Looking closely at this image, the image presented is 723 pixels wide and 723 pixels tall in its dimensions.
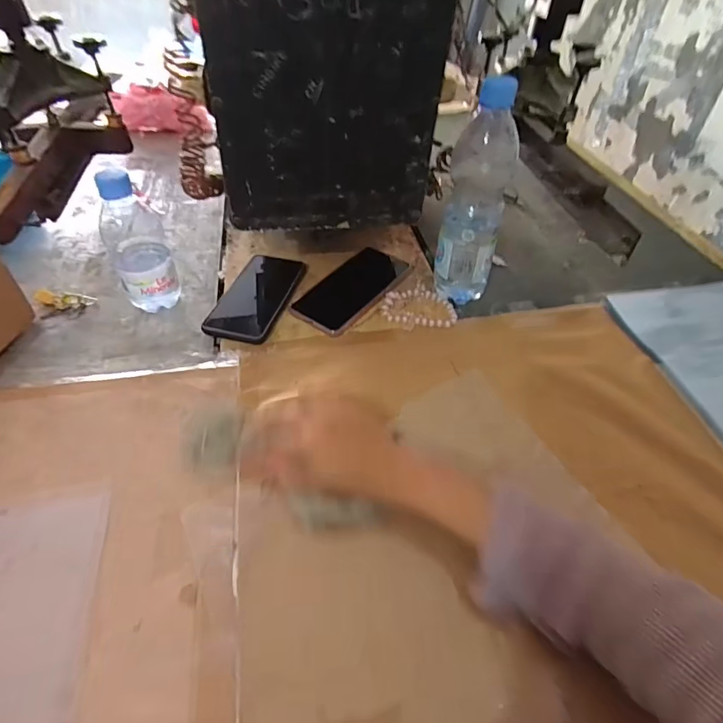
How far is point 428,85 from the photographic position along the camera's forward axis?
1.241ft

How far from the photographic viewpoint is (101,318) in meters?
0.522

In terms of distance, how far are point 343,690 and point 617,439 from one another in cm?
32.0

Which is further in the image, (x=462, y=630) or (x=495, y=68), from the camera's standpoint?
(x=495, y=68)

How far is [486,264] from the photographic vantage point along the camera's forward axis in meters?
0.505

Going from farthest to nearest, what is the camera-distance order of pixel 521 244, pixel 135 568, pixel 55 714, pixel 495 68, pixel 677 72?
pixel 677 72 → pixel 495 68 → pixel 521 244 → pixel 135 568 → pixel 55 714

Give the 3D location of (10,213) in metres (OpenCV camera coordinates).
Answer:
(-0.379, -0.159, 0.467)

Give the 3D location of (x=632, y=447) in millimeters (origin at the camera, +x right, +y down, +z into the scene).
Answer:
(255, 81, 407)

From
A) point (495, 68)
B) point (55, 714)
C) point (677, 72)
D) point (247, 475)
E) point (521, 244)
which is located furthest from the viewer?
point (677, 72)

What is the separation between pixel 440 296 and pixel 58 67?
0.567m

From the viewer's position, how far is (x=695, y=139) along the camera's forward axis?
3.759 feet

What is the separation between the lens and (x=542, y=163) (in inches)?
24.78

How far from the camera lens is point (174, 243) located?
24.84 inches

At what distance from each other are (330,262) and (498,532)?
0.424m

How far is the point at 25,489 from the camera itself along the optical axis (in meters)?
0.369

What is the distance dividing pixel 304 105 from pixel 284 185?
0.240 feet

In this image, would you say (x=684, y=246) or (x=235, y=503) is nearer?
(x=235, y=503)

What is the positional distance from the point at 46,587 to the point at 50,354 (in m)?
0.263

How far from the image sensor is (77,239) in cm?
63.1

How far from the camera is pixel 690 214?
1.181m

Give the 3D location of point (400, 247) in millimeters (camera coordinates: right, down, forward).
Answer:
(56, -167, 629)

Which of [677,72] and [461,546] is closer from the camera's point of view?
[461,546]

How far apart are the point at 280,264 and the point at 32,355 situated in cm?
31.5
